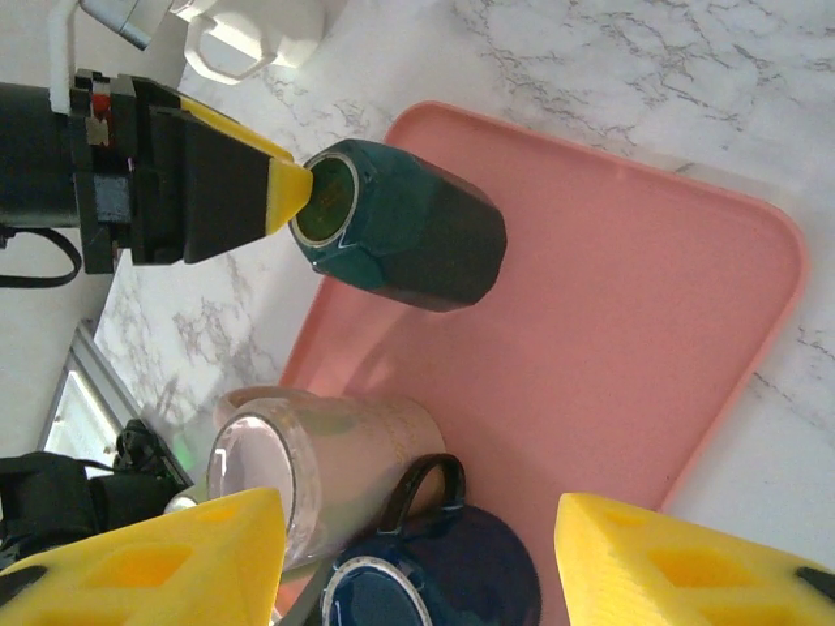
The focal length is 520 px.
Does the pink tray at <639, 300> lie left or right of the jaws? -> My answer: right.
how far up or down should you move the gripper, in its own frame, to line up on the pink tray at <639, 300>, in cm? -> Move 3.0 cm down.
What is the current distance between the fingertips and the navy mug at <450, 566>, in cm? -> Looks like 16.8 cm.
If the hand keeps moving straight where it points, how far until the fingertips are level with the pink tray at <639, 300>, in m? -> That'd be 0.174 m.
